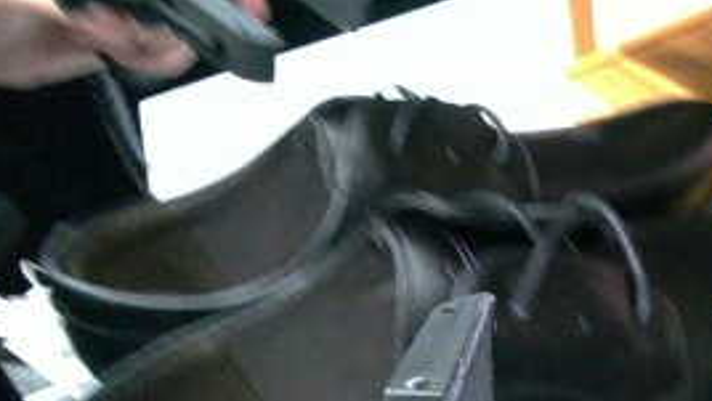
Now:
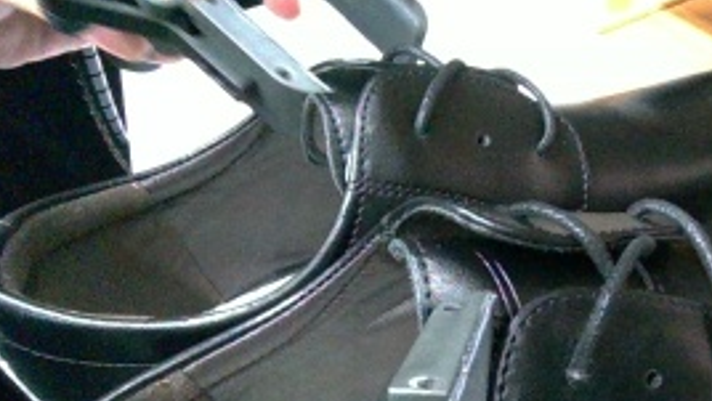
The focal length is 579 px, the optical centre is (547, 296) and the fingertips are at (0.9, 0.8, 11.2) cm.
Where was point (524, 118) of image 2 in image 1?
[483, 137]
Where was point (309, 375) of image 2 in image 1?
[308, 338]
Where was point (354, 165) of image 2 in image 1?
[345, 169]
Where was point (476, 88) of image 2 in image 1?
[443, 115]
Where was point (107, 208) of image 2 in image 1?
[145, 214]
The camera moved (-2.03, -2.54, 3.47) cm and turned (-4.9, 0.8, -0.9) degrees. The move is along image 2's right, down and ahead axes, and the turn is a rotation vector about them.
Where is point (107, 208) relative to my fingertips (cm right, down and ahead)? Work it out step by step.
In image 1: (145, 214)
Lens distortion: small
Without the rotation = (145, 214) rotated by (4.9, -0.8, 0.9) degrees = (128, 155)
Disparity in y = 155 - 208 = -53 px
Pixels from centre = 155 - 296 = -141 px
Depth = (focal length * move down - pixels from centre * move ahead) / disparity = (579 * (-2.54) - (-141) * 3.47) / (-53) = (-1470.66 - (-489.27)) / (-53) = -981.39 / (-53) = 18.5 cm
Right of the camera ≈ -14.2 cm
Down from the camera ≈ -2.9 cm
Offset = (right, down, depth) - fingertips = (-14.2, -2.9, 18.5) - (0.9, 0.8, 11.2) = (-15.1, -3.7, 7.3) cm
Between the fingers? no
